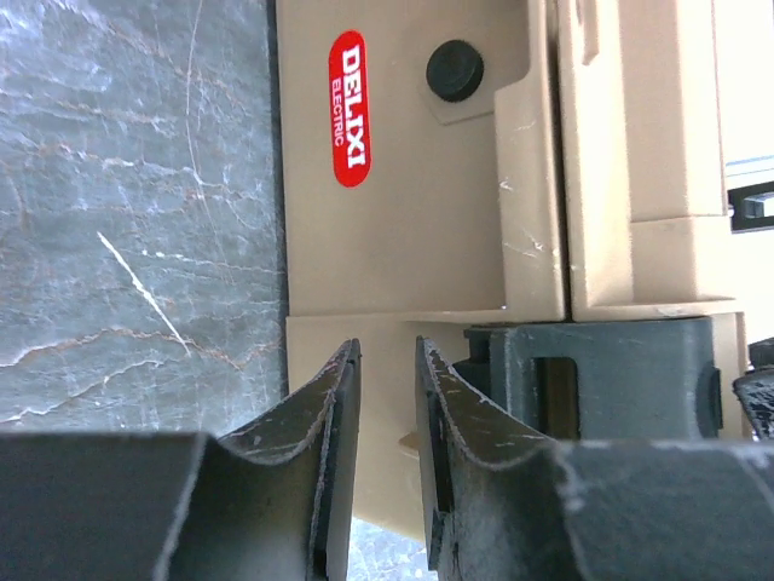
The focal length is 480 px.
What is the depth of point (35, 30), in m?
0.18
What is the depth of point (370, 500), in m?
0.23
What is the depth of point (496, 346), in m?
0.13
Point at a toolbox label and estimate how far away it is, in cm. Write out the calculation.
Pixel: (351, 132)
Edges: (345, 33), (353, 186)
Apparent size = sqrt((353 - 345)^2 + (186 - 33)^2) = 153 px
Real size: about 7.8 cm
Depth = focal length * real size / apparent size = 480 * 7.8 / 153 = 24.5 cm
